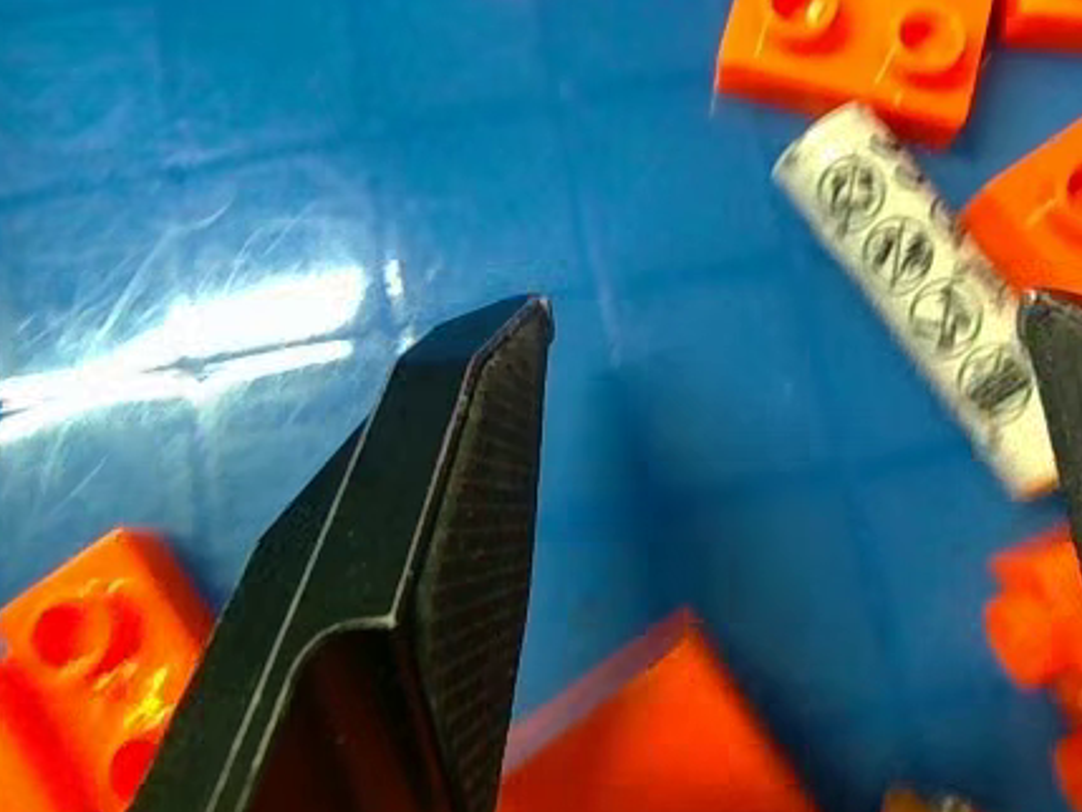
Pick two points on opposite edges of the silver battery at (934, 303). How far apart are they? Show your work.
Actual size ≈ 1.3 cm
Opposite edges: (893, 334), (986, 265)
Size in the image = √((986 − 893)² + (334 − 265)²) = 116 px
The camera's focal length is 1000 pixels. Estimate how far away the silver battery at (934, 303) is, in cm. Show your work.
Distance = focal length × actual size ÷ size in the image = 1000 × 1.3 ÷ 116 = 11.2 cm
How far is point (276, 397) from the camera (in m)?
0.120
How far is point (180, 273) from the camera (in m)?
0.123
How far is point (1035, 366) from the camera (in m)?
0.109
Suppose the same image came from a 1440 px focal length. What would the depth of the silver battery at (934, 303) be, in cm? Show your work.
Distance = focal length × actual size ÷ size in the image = 1440 × 1.3 ÷ 116 = 16.1 cm
